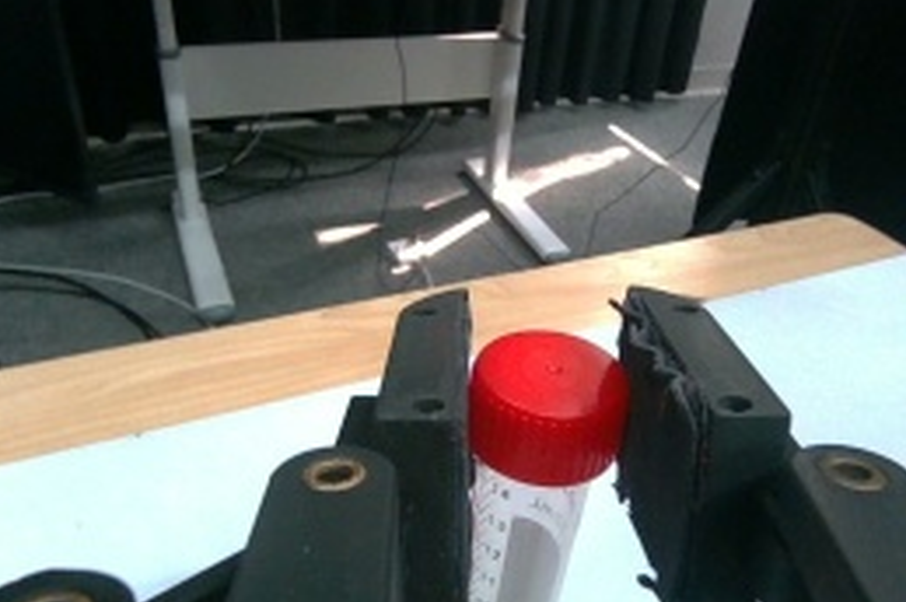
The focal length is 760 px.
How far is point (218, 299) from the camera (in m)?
1.459
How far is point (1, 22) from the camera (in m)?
1.356
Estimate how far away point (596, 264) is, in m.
0.564
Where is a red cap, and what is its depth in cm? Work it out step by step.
Location: (550, 390)
Endpoints: (549, 334), (549, 484)
Size in pixels = 484 - 334 = 150 px
True size ≈ 1.9 cm
Depth = focal length · true size / size in pixels = 760 · 1.9 / 150 = 9.6 cm
